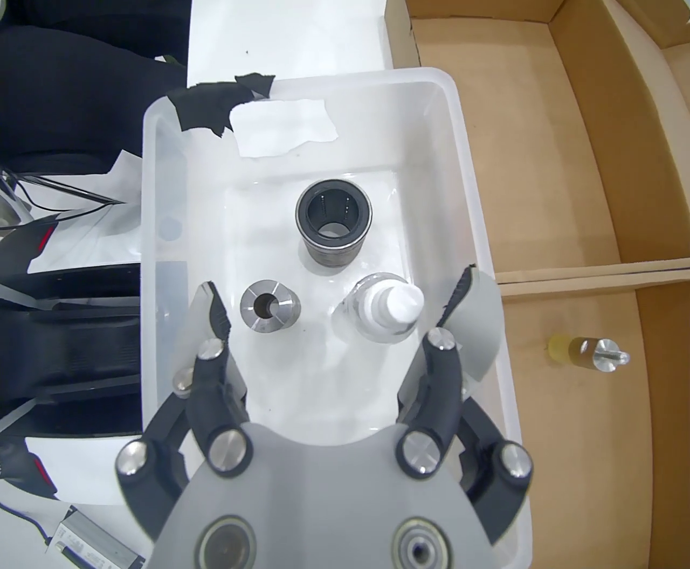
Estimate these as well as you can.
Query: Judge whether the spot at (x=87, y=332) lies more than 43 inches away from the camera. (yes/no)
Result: no
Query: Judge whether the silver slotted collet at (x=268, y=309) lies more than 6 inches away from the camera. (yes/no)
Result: yes
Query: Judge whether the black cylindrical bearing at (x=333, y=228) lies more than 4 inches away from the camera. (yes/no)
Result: yes
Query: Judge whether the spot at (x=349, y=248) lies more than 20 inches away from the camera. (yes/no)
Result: no
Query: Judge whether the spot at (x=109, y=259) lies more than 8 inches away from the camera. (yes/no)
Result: yes
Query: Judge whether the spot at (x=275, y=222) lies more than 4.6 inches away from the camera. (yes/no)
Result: yes
